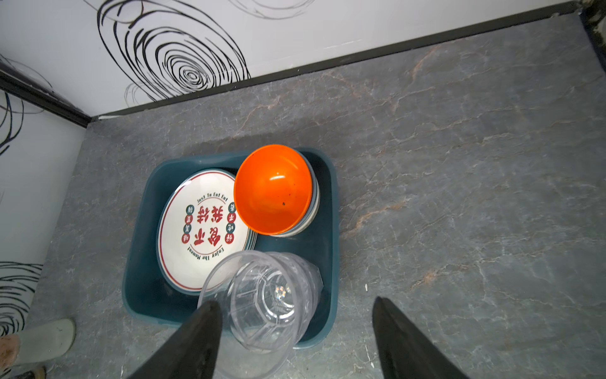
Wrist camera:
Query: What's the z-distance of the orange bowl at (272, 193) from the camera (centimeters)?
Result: 31.6 centimeters
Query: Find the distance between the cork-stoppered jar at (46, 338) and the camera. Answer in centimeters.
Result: 40.7 centimeters
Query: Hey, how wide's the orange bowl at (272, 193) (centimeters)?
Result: 12.1 centimeters
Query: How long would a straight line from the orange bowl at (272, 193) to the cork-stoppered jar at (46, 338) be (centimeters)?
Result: 52.5 centimeters
